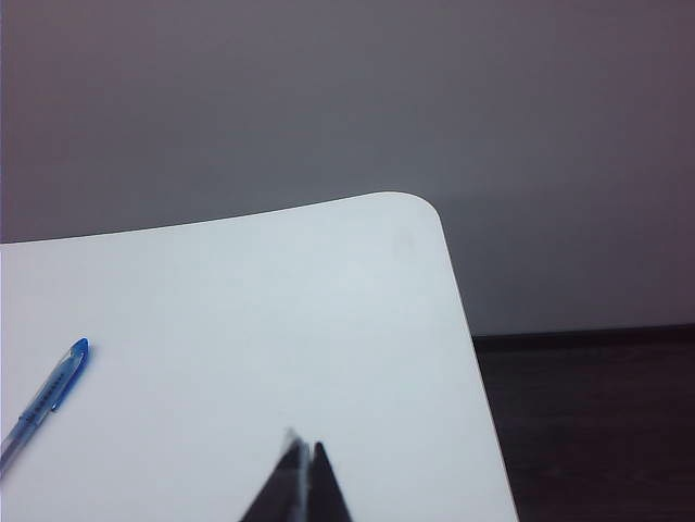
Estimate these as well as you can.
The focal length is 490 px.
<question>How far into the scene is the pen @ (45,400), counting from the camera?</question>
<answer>Roughly 0.326 meters.</answer>
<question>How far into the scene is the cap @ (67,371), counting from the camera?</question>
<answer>Roughly 0.342 meters.</answer>
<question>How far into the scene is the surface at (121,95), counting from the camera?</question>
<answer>Roughly 0.766 meters.</answer>
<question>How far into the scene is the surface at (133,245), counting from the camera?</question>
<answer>Roughly 0.454 meters.</answer>
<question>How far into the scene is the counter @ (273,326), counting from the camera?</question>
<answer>Roughly 0.368 meters.</answer>
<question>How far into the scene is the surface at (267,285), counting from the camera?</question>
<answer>Roughly 0.401 meters.</answer>
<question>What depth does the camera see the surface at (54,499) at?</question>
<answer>Roughly 0.276 meters.</answer>
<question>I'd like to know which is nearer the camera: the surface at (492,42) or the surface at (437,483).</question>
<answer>The surface at (437,483).</answer>
